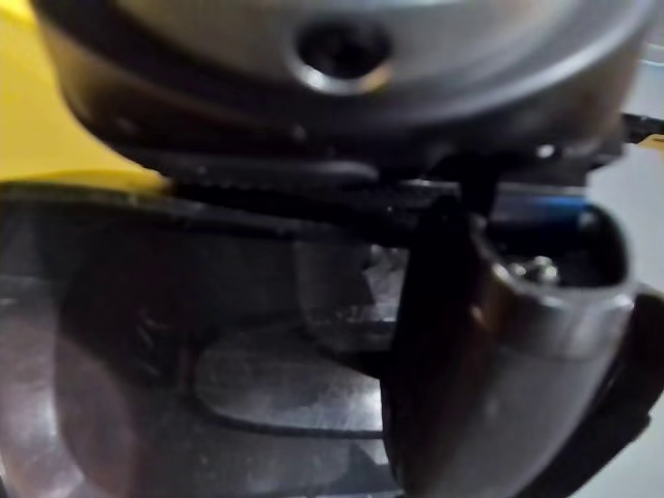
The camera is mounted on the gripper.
Input: In this picture, how far from the camera is the spot at (605, 210)? Answer in a sentence.
Output: From where the picture was taken, the spot at (605, 210) is about 1.8 in away.
Input: What's the front-to-back distance from the spot at (299, 28) to the spot at (295, 408), relative to the camera? Answer in a sentence.
Output: From the camera, the spot at (295, 408) is more distant than the spot at (299, 28) by 2.7 in.
Input: Is the spot at (532, 33) less than 0.68 in from the camera? Answer yes or no.
Output: no
Input: From where this photo was taken, how far away is the spot at (31, 415)? Answer in a sentence.
Output: The spot at (31, 415) appears at a camera distance of 3.7 in.
